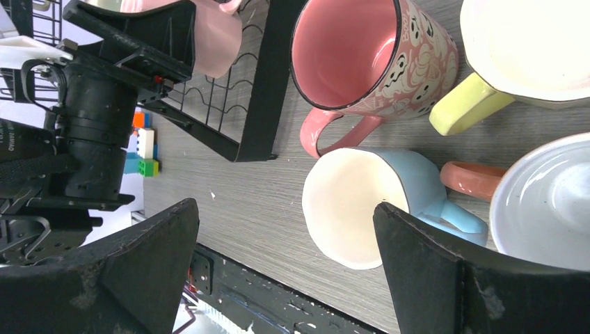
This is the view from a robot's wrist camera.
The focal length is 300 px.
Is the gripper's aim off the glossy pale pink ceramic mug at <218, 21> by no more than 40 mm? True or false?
False

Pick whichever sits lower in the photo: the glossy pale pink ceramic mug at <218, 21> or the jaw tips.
The jaw tips

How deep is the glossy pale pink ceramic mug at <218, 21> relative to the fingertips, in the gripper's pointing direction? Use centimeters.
25.4

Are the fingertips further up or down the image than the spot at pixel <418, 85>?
Down

